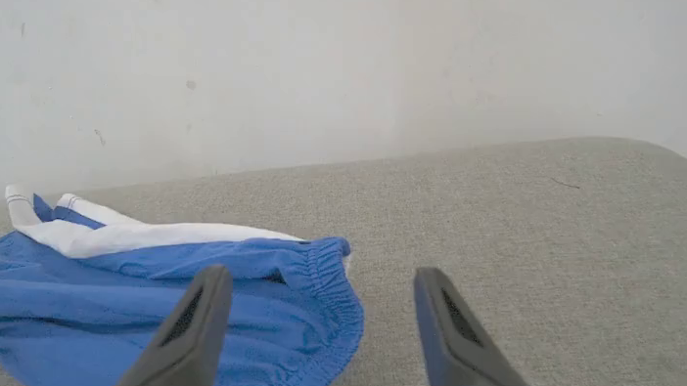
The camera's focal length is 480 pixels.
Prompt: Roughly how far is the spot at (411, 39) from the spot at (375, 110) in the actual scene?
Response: The distance separating the spot at (411, 39) and the spot at (375, 110) is roughly 3.1 inches.

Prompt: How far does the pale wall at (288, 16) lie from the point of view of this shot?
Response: Looking through the camera, the pale wall at (288, 16) is about 19.0 inches away.

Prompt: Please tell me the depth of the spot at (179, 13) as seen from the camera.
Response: The camera sees the spot at (179, 13) at a depth of 19.0 inches.

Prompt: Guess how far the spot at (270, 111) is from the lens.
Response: The depth of the spot at (270, 111) is 21.0 inches.

